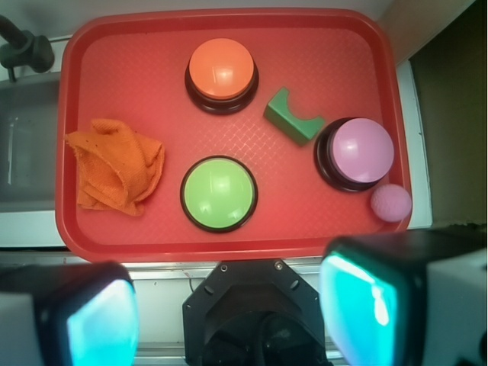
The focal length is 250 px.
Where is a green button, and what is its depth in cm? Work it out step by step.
Location: (219, 191)
Edge pixels: (181, 194), (256, 194)
Apparent span = 256 − 181 = 75 px
True span ≈ 7.6 cm
Depth = focal length × true span / apparent span = 250 × 7.6 / 75 = 25.3 cm
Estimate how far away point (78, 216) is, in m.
0.278
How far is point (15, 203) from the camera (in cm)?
28.3
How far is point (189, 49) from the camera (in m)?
0.300
